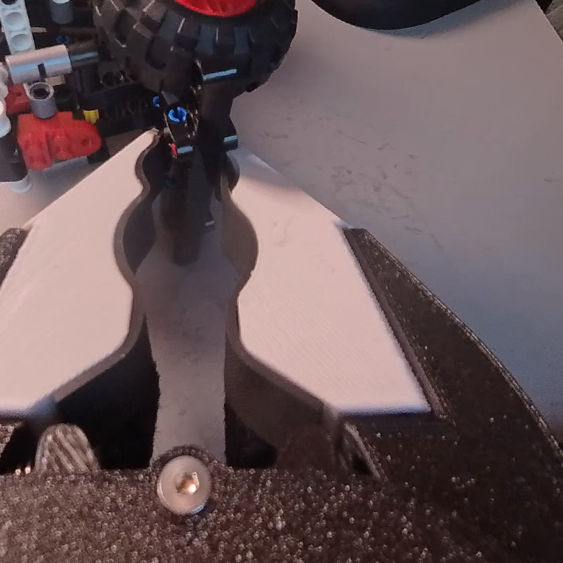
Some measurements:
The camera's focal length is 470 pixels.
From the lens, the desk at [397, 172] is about 0.220 m away.
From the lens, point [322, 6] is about 0.244 m away.
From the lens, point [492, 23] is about 0.271 m away.
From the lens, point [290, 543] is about 0.055 m away.
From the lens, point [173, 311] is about 0.175 m away.
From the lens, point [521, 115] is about 0.250 m away.
